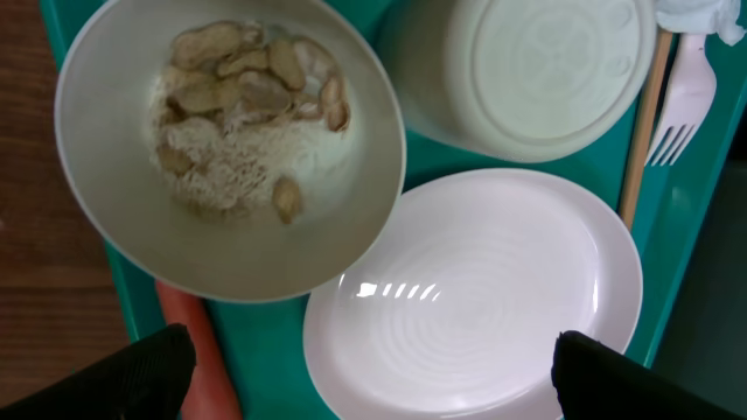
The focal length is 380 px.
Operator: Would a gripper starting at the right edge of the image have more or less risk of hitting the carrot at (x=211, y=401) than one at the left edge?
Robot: less
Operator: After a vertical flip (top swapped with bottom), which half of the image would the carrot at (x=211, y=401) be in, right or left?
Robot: left
